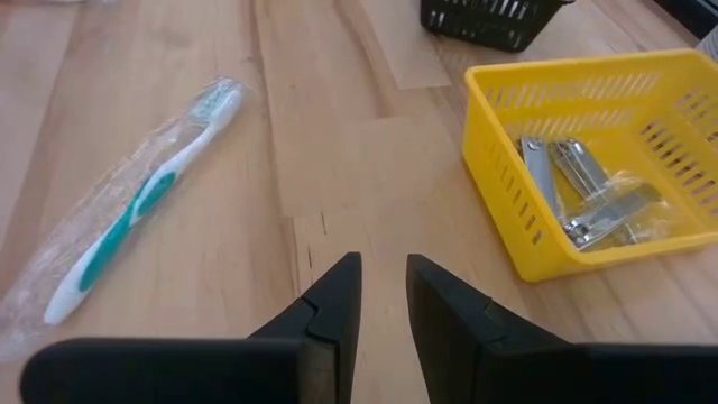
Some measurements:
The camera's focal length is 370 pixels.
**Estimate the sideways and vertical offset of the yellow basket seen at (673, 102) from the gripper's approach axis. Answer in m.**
right by 0.187, then up by 0.036

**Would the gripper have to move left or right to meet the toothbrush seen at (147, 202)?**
left

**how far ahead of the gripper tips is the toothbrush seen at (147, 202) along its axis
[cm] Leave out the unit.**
8.2

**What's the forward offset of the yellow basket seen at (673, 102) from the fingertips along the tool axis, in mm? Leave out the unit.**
137

